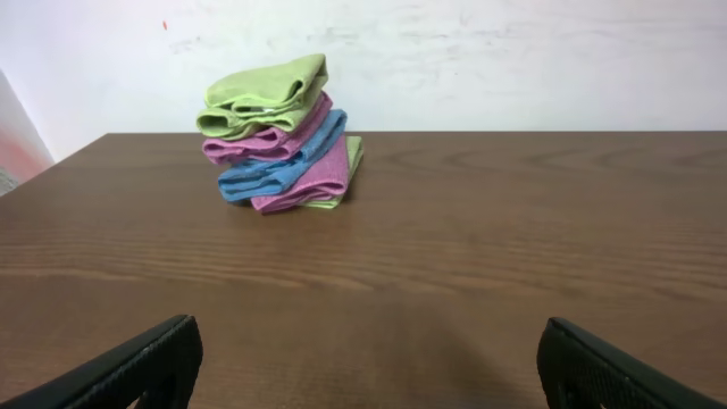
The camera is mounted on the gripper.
1. Compute the depth of point x=315, y=206 in camera coordinates. Report lengths in meters.
0.439 m
2. Which is further off, point x=166, y=235 or point x=28, y=76?
point x=28, y=76
3. What's the depth of point x=318, y=380 in this frame in meters?
0.260 m
4. What's the distance from my viewpoint to point x=105, y=261 in meters?
0.376 m
5. Distance from point x=318, y=380 to point x=315, y=206 in meters?
0.219 m
6. How far is point x=494, y=100 from me, looking through this camera in meters?
0.601 m
7. What depth would a depth sensor at the camera report for point x=401, y=306 in meters?
0.311 m
8. Give me the direct distance from point x=28, y=76 to point x=494, y=100. Report lengths in meters.
0.836 m
